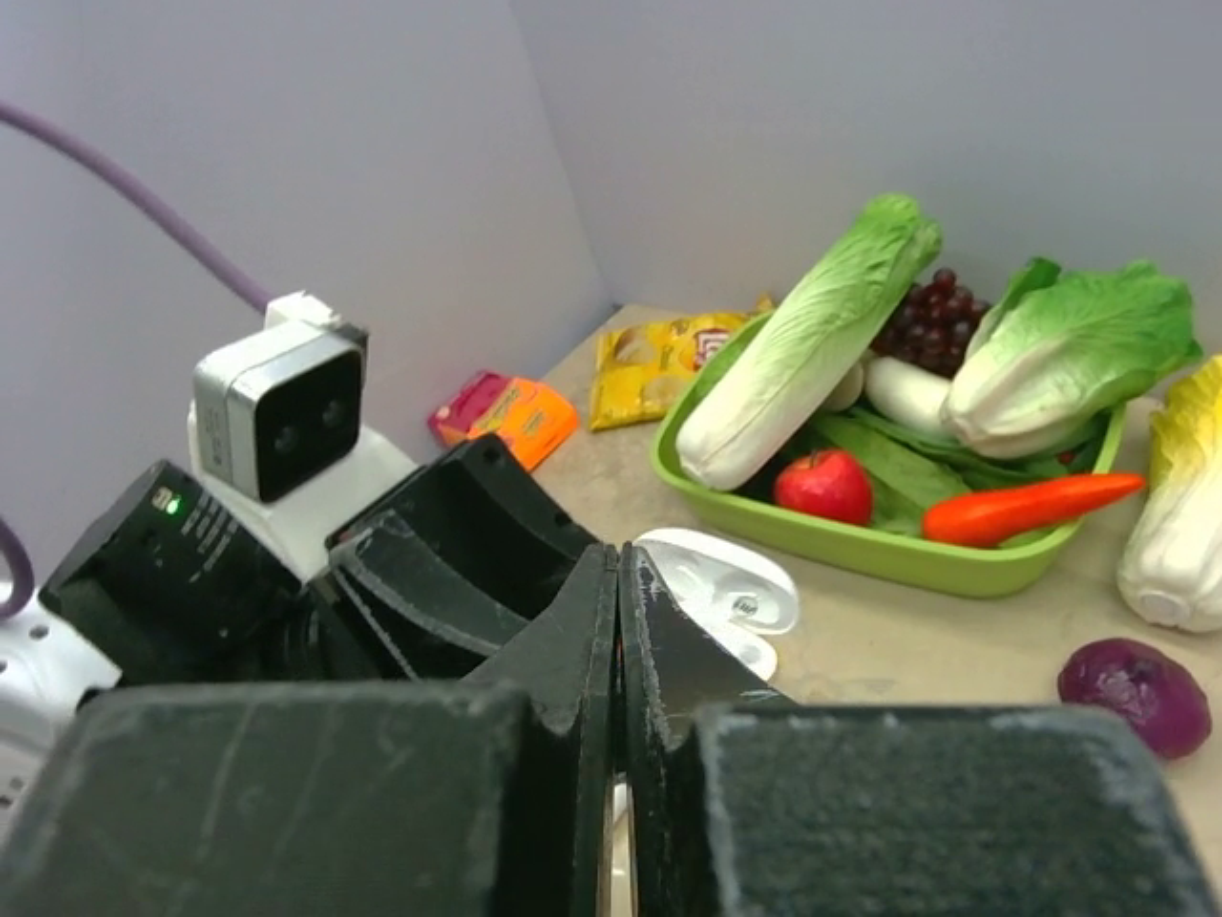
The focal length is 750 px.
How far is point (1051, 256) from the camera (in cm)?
62.9
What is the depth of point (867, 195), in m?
0.70
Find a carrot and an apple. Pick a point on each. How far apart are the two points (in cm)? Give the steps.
Carrot: pixel (986, 516), depth: about 51.7 cm
Apple: pixel (825, 486), depth: about 58.0 cm
Difference in the image plane: about 9.7 cm
Depth difference = 58.0 - 51.7 = 6.3 cm
Total distance = sqrt(difference in the image plane^2 + depth difference^2) = sqrt(9.7^2 + 6.3^2) = 11.6 cm
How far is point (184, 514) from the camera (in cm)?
25.3
